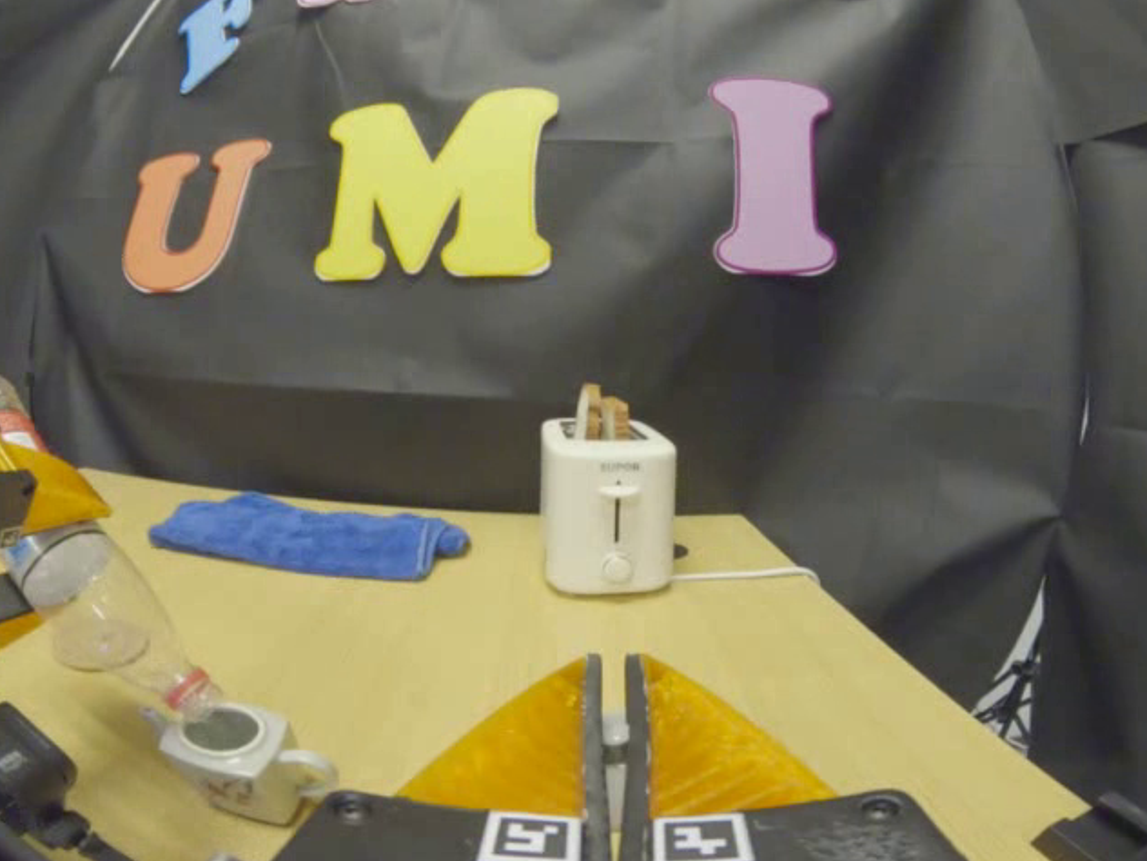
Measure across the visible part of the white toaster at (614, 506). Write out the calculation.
Real span ~ 12.1 cm
Edges: (541, 506), (672, 506)
Apparent span = 672 - 541 = 131 px
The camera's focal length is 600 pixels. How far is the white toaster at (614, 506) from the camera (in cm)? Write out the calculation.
Distance = focal length * real span / apparent span = 600 * 12.1 / 131 = 55.4 cm
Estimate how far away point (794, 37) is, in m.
0.596
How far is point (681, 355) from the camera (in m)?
0.729
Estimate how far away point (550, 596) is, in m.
0.551
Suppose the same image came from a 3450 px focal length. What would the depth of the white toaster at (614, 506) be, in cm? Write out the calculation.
Distance = focal length * real span / apparent span = 3450 * 12.1 / 131 = 318.7 cm
